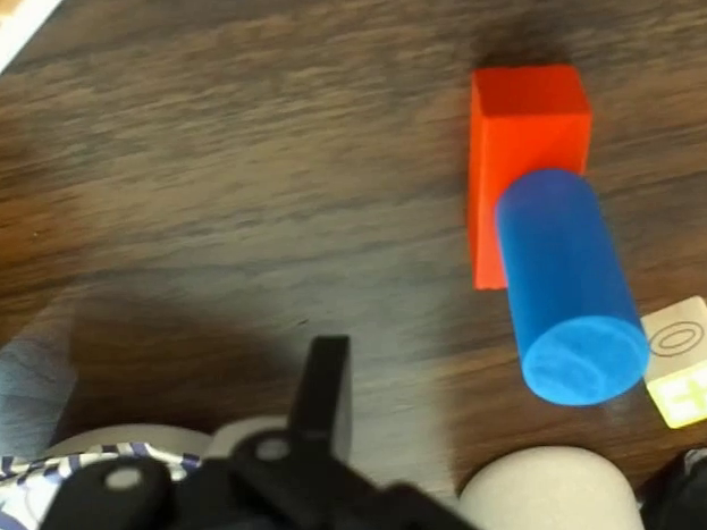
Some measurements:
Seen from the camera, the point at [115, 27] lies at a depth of 230 mm.
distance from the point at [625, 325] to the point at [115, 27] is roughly 155 mm
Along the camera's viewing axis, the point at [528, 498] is 325 mm out.
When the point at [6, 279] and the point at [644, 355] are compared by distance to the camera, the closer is the point at [644, 355].
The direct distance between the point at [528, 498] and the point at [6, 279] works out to 207 mm.
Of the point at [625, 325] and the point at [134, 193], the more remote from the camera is the point at [134, 193].
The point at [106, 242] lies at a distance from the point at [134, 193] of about 23 mm.
